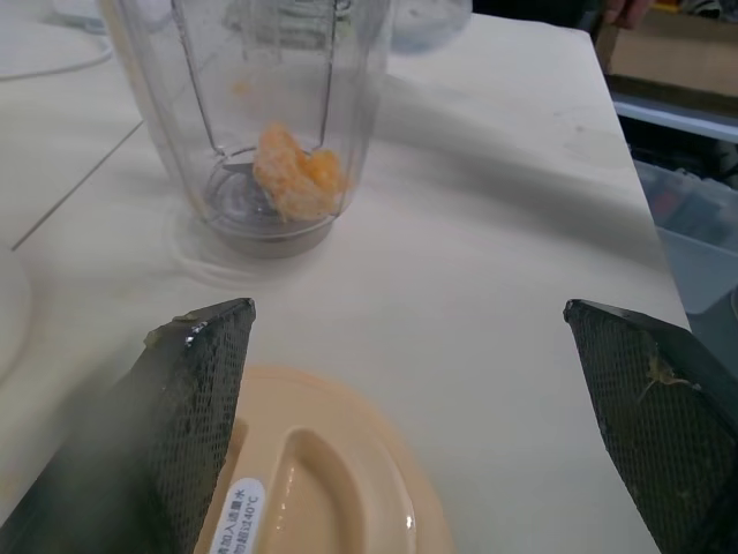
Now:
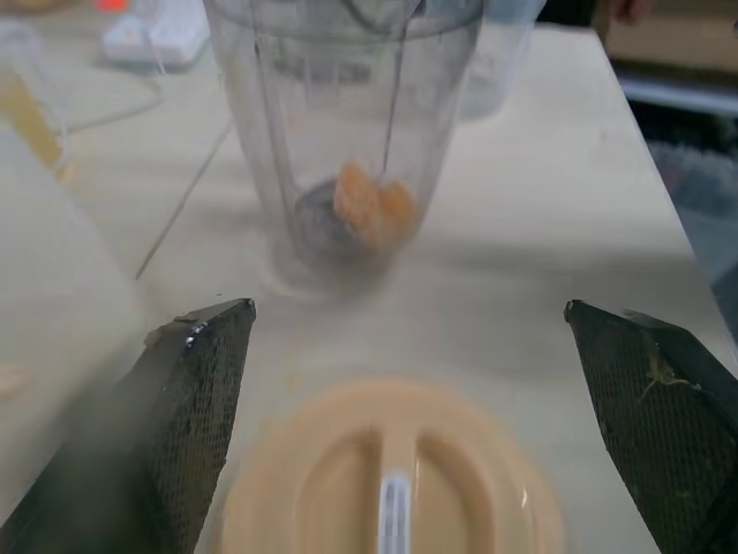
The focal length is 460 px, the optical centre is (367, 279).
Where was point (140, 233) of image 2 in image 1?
[45, 193]
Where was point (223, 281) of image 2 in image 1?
[128, 250]
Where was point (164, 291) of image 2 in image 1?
[55, 257]
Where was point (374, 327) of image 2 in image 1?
[293, 314]
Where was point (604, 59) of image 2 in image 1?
[599, 59]
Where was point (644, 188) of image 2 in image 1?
[628, 188]
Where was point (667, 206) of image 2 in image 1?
[652, 208]
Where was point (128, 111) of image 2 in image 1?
[68, 68]
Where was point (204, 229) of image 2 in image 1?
[121, 193]
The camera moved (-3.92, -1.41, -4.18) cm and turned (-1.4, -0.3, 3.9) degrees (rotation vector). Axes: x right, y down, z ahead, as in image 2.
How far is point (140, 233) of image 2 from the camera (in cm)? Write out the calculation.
Same point in image 1: (45, 193)
Lens distortion: small
Without the rotation = (45, 193) rotated by (1.4, 0.3, -3.9) degrees = (42, 204)
Parallax in x = 42 - 140 = -98 px
Pixels from centre = 42 - 367 = -325 px
Depth = (focal length × move right - pixels from centre × move ahead) / parallax = (460 × (-3.92) - (-325) × (-4.18)) / (-98) = (-1803.2 - 1358.5) / (-98) = -3161.7 / (-98) = 32.3 cm
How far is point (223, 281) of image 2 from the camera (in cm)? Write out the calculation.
Same point in image 1: (128, 250)
Lens distortion: small
Without the rotation = (128, 250) rotated by (1.4, 0.3, -3.9) degrees = (129, 255)
Parallax in x = 129 - 223 = -94 px
Pixels from centre = 129 - 367 = -238 px
Depth = (focal length × move right - pixels from centre × move ahead) / parallax = (460 × (-3.92) - (-238) × (-4.18)) / (-94) = (-1803.2 - 994.84) / (-94) = -2798.04 / (-94) = 29.8 cm
